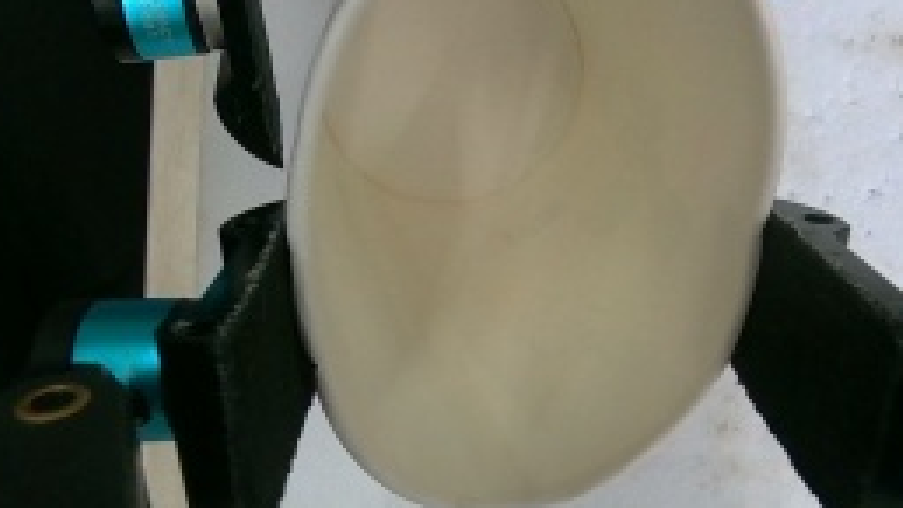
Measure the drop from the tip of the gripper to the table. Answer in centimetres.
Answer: 9.8 cm
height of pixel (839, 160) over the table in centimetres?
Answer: 0.0 cm
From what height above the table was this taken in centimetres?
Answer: 20.9 cm
